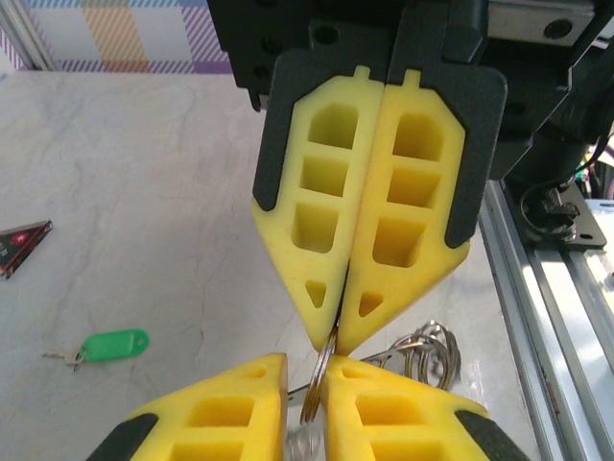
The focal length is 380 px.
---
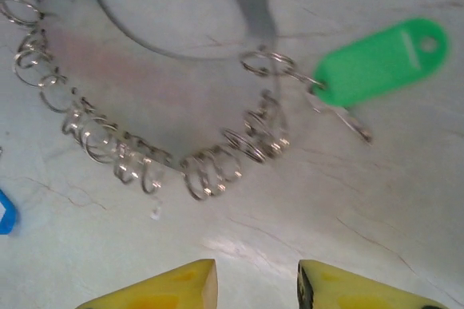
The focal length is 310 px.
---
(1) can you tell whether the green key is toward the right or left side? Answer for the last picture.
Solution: Right.
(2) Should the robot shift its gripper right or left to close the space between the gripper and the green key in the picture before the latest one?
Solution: Left.
